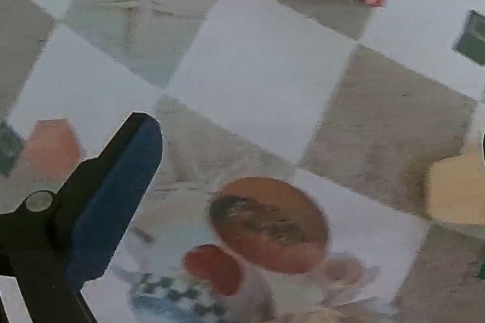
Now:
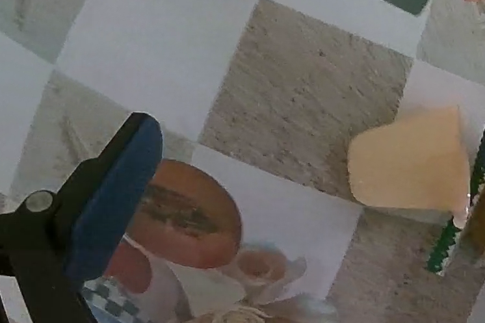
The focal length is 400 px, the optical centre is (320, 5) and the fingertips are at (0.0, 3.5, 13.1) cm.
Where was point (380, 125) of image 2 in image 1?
[450, 156]
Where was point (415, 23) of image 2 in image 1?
[481, 72]
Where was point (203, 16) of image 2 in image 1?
[306, 56]
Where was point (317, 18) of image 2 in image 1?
[403, 64]
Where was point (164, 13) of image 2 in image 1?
[273, 51]
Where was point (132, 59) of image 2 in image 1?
[242, 90]
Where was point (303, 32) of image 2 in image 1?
[392, 76]
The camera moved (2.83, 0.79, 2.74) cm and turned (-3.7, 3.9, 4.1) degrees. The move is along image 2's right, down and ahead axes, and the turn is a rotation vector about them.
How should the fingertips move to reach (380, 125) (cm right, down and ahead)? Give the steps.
Match in image 1: (450, 156)
Lens distortion: too large to triangulate
Depth: about 14.5 cm
Right of the camera: about 2.3 cm
Down from the camera: about 4.5 cm
Offset = (right, down, depth) - fingertips = (2.3, 4.5, 14.5) - (0.0, 3.5, 13.1) = (2.3, 1.0, 1.4) cm
If I closed now, would that point be between the fingertips? maybe
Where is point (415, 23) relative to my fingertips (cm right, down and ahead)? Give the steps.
Match in image 1: (481, 72)
Lens distortion: too large to triangulate
Depth: about 15.8 cm
Right of the camera = (x - centre x) * depth / focal length = (415 - 320) * 15.8 / 400 = 3.8 cm
Down from the camera = (y - centre y) * depth / focal length = (23 - 5) * 15.8 / 400 = 0.7 cm
Offset = (right, down, depth) - fingertips = (3.8, 0.7, 15.8) - (0.0, 3.5, 13.1) = (3.8, -2.8, 2.7) cm
If I closed now, would that point be between the fingertips? no
